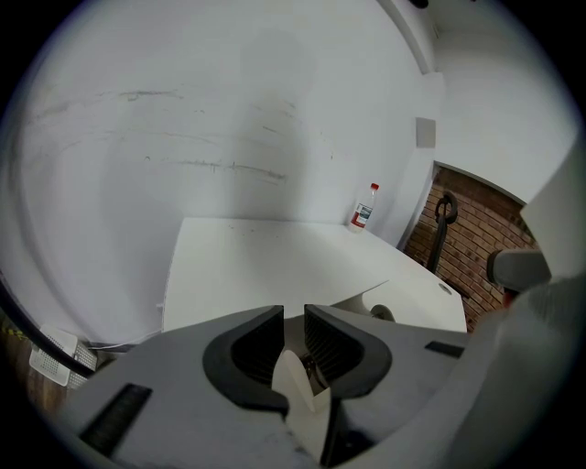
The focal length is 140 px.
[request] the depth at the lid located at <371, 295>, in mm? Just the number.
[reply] 251
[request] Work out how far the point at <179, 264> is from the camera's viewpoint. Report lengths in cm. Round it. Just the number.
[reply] 18
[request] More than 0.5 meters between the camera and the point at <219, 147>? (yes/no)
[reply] no
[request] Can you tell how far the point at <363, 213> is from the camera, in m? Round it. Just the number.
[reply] 0.55
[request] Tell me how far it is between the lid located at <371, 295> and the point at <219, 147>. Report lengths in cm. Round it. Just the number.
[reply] 48
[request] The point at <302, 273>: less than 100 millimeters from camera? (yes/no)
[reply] no
